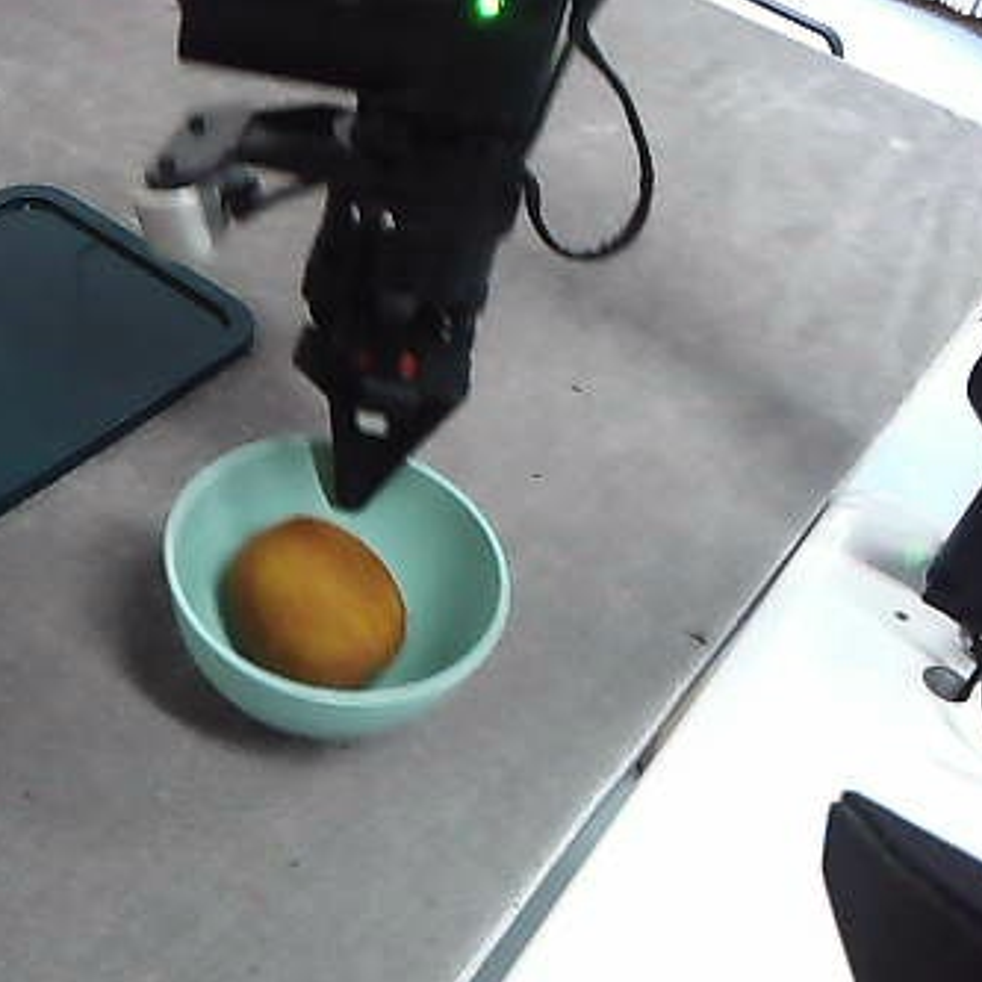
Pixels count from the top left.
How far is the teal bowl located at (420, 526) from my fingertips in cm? 38.7 centimeters
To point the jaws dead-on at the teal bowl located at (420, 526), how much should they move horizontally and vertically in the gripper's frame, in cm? 3.1 centimeters to the right and 11.1 centimeters down
